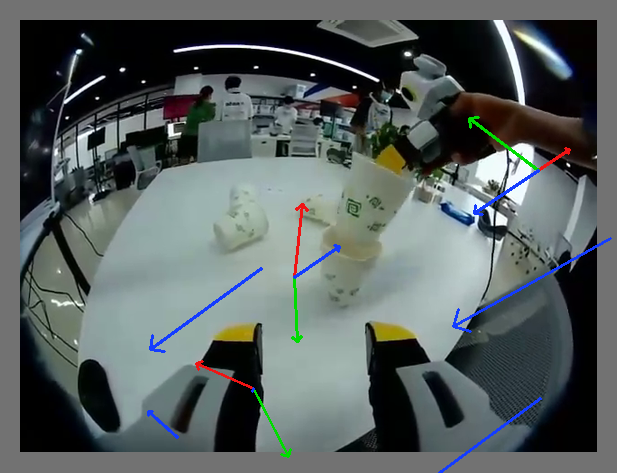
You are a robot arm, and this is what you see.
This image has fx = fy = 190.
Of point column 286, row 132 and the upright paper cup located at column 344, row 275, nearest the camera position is the upright paper cup located at column 344, row 275.
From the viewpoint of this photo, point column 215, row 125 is 1160mm away.
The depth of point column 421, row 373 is 50mm.
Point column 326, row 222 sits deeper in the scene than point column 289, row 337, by 240mm.
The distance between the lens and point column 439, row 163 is 194mm.
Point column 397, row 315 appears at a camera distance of 249mm.
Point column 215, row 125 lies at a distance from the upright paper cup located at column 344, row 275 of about 1538mm.
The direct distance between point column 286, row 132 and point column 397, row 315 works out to 3383mm.
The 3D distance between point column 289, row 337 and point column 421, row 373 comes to 187mm.
